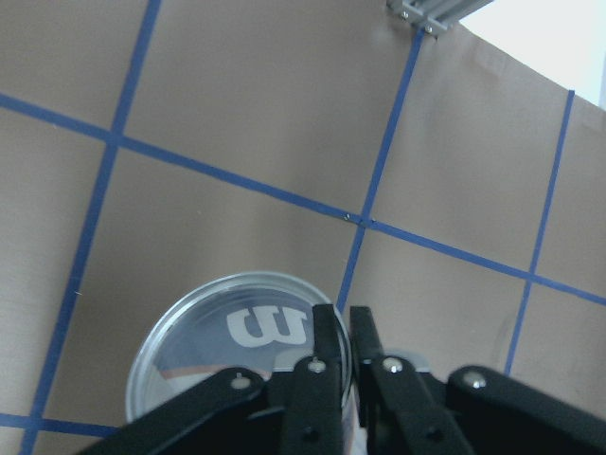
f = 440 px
(1) Of the point at (38, 188) and the point at (274, 90), which lies nearer to the camera?
Solution: The point at (38, 188) sits closer.
(2) need distance the point at (218, 262) to the point at (38, 188)
(in millimeters)
Solution: approx 156mm
(3) distance camera the point at (218, 262)
(in millimeters)
Solution: Roughly 406mm.
(4) Does the point at (216, 292) appear deeper in the image than the point at (324, 234)? (yes/no)
Solution: no
(5) The point at (259, 322) and the point at (329, 119): which is further from the camera?
Solution: The point at (329, 119) sits farther back.
(6) Can you estimate how far the point at (329, 119) is from the point at (216, 292), in millimeters?
Solution: Approximately 294mm.
